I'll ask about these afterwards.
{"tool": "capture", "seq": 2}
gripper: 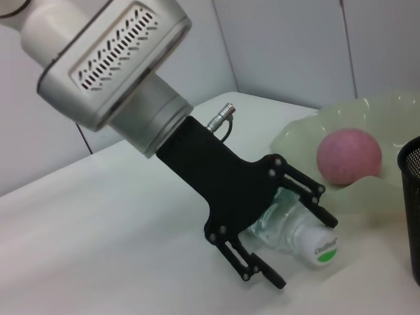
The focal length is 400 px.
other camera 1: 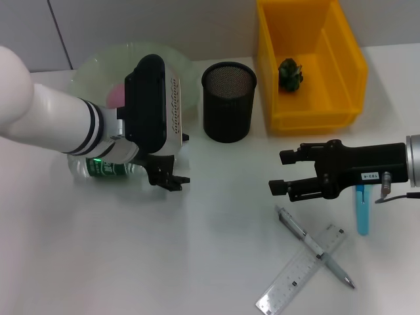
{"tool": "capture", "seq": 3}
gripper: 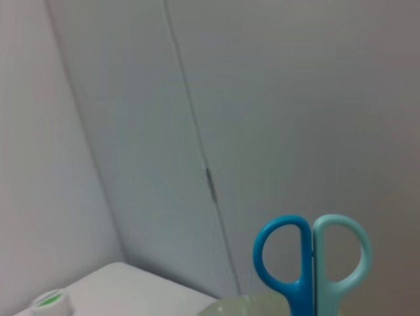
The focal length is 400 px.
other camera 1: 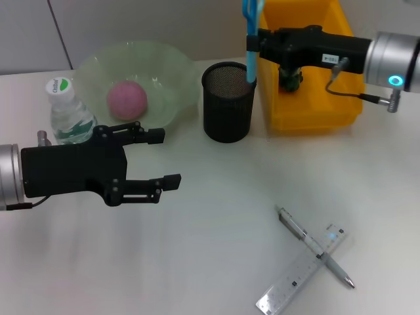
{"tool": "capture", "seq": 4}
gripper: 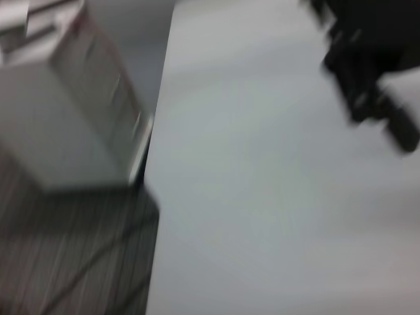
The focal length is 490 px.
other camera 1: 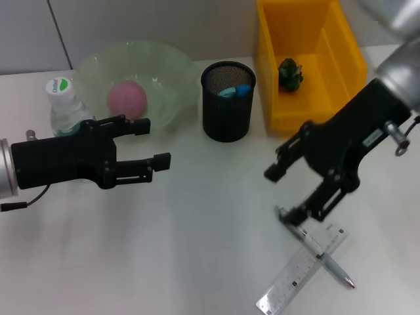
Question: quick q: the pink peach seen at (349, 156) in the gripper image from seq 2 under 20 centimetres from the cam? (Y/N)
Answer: N.

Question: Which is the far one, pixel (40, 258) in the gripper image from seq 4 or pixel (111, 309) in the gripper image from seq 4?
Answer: Pixel (40, 258) in the gripper image from seq 4.

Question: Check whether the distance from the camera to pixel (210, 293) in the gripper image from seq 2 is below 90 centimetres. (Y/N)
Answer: Y.

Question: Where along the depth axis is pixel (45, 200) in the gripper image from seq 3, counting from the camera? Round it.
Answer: 78 centimetres.

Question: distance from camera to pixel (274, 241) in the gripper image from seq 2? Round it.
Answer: 39 centimetres.

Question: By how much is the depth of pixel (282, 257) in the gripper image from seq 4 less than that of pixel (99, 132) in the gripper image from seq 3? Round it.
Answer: 36 centimetres.

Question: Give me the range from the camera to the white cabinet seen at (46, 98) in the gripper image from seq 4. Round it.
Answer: 128 centimetres.

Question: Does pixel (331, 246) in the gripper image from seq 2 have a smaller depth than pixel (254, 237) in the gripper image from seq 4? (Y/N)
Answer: Y.

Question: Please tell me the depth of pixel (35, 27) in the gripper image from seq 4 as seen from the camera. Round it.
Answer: 123 centimetres.

